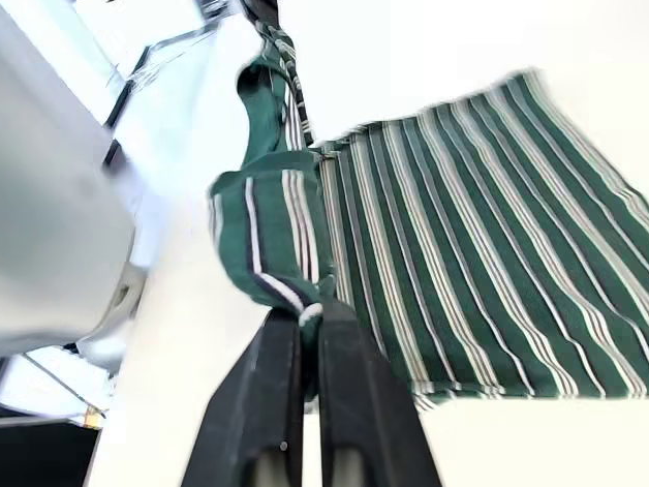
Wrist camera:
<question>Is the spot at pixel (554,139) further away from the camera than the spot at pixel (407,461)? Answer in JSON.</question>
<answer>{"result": true}</answer>
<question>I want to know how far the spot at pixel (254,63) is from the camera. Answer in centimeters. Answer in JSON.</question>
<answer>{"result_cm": 16.5}</answer>
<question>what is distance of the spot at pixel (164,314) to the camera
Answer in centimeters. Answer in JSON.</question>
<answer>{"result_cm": 28.7}</answer>
